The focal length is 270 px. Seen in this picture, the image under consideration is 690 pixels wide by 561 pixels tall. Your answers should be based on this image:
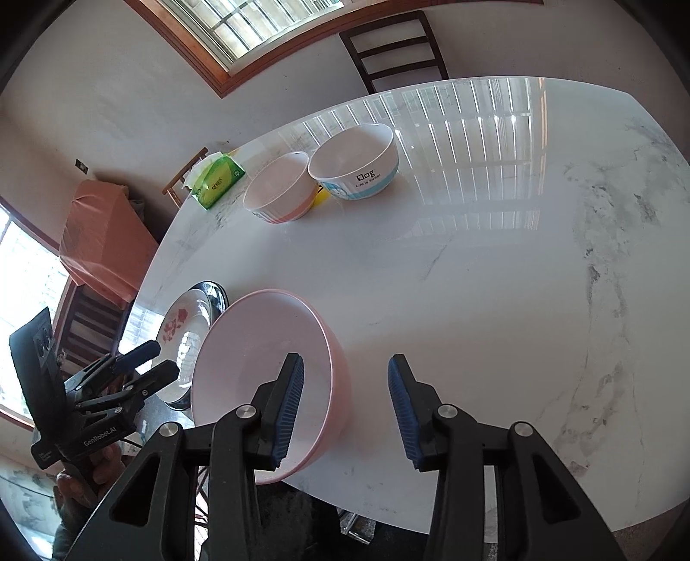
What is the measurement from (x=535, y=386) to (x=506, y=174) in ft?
0.763

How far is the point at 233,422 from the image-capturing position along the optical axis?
70 mm

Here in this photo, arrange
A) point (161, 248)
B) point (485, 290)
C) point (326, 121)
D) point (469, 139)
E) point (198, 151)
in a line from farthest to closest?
point (198, 151) > point (161, 248) > point (326, 121) > point (469, 139) > point (485, 290)

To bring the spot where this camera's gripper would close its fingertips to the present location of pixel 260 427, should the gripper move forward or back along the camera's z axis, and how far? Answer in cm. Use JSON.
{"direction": "back", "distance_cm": 5.6}

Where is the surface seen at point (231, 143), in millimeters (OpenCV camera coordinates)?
(-665, -880, 1283)

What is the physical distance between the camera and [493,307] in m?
0.200

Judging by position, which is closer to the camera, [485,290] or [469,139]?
[485,290]

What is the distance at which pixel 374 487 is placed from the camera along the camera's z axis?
6.95 inches

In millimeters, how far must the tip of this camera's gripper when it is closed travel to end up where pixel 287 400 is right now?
48

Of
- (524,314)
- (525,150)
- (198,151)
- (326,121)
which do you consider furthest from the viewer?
(198,151)

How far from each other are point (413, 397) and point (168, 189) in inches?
72.17

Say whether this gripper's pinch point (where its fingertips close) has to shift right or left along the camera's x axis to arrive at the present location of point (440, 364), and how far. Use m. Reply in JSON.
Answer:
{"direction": "right", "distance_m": 0.078}

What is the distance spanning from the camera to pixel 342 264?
0.965 ft

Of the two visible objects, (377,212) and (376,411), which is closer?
(376,411)

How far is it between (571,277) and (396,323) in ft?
0.565

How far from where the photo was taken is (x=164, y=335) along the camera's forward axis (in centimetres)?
36.7

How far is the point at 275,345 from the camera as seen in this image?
0.229m

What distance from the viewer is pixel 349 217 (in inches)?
12.73

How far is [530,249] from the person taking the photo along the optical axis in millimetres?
201

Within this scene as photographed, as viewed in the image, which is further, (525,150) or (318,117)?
(318,117)

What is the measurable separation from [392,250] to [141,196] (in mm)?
2578

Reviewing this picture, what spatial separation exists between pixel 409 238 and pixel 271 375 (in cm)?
19.4

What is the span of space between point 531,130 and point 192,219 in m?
0.763

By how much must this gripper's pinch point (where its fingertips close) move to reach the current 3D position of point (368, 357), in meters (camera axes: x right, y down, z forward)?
(0.021, 0.021, 0.104)

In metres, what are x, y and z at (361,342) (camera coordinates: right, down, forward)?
(0.016, 0.045, 0.243)

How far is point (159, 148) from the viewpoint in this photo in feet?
4.245

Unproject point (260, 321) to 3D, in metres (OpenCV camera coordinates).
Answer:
(-0.073, 0.024, 0.224)
